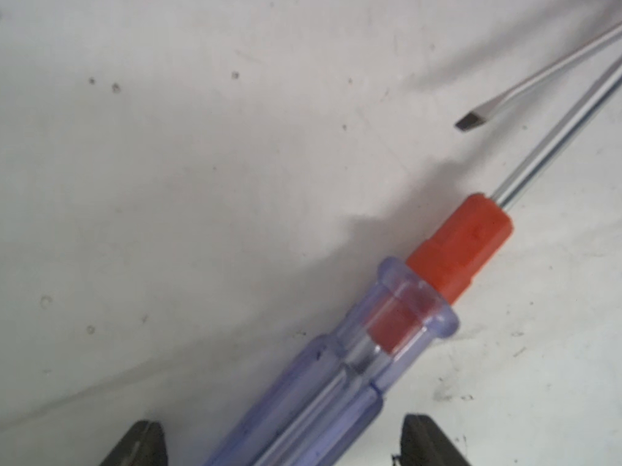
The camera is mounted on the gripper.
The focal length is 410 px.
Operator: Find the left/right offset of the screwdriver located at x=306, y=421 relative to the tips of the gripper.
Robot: Right by 0.8 centimeters.
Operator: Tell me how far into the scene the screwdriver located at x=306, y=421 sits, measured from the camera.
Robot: Approx. 8.6 centimeters.
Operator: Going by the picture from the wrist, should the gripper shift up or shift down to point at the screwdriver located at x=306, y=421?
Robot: Up.
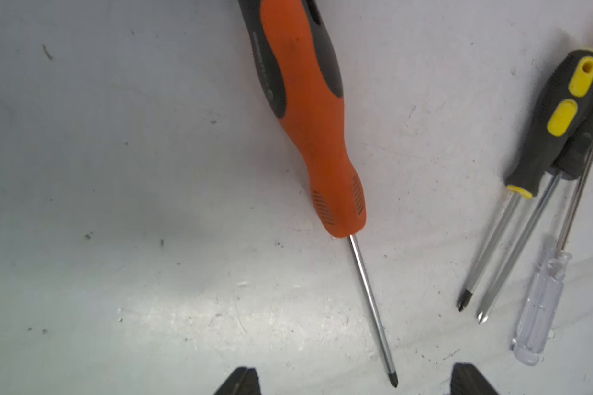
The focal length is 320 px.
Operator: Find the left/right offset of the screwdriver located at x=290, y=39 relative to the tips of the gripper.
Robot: Left by 1.8 centimeters.
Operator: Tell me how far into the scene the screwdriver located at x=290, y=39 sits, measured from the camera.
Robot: Approx. 10.7 centimeters.
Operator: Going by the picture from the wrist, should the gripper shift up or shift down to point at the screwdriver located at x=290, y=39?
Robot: Up.
